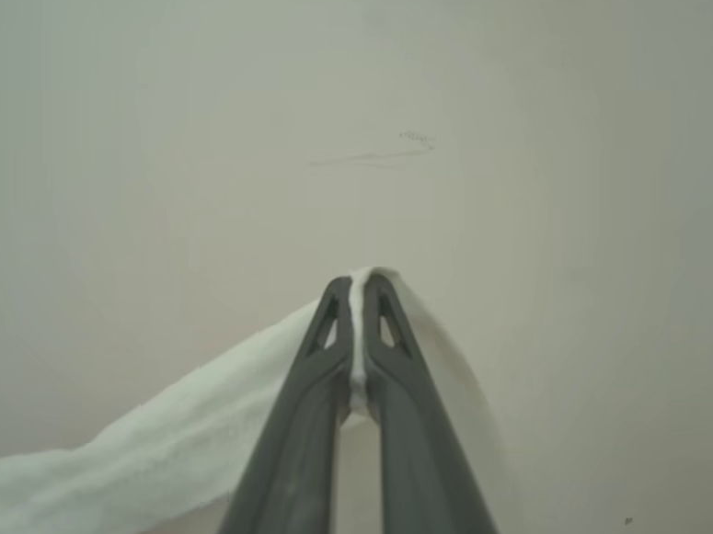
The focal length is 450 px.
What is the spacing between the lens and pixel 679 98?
338 mm

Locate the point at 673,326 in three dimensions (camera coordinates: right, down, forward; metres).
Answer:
(0.263, 0.050, 0.364)

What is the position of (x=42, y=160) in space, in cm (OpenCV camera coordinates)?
(-28.0, -9.5, 40.3)

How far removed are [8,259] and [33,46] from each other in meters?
0.190

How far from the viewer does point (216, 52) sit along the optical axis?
38.1 centimetres

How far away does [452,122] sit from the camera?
1.200 ft

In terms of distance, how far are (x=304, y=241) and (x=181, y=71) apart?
181mm

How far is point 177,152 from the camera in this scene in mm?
394

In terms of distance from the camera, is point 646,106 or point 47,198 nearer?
point 646,106

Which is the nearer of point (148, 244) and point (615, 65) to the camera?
point (615, 65)

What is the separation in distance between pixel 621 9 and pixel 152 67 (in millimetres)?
392

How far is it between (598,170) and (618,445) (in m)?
0.229

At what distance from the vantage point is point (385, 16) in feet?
1.185

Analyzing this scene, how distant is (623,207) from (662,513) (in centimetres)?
25.9

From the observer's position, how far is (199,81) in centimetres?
38.4

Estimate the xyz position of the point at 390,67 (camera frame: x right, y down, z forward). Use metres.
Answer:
(0.028, -0.166, 0.366)

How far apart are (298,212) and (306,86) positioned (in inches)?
4.22

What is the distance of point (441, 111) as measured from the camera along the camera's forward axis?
366mm

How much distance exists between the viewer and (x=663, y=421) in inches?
14.59

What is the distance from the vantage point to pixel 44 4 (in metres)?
0.385
